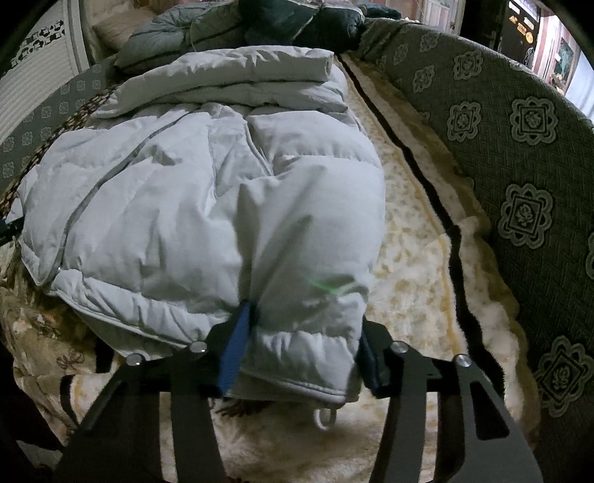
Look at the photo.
### What's the distance from my viewpoint to the spot at [169, 69]?
Options: 24 cm | 40 cm
24 cm

### If I drew a straight line from the spot at [173, 116] to the spot at [329, 214], how long would it be?
Options: 46 cm | 28 cm
28 cm

### Not the pixel distance, the real one: how far is the spot at [130, 308] from the spot at [169, 69]?
Options: 156 cm | 76 cm | 37 cm | 321 cm
37 cm

### does the spot at [402, 239] sit closer to the lens than the spot at [250, 260] does
Options: Yes | No
No

### What's the z-distance of the spot at [130, 308] from the camera?
Options: 4 cm | 9 cm | 6 cm | 3 cm
9 cm

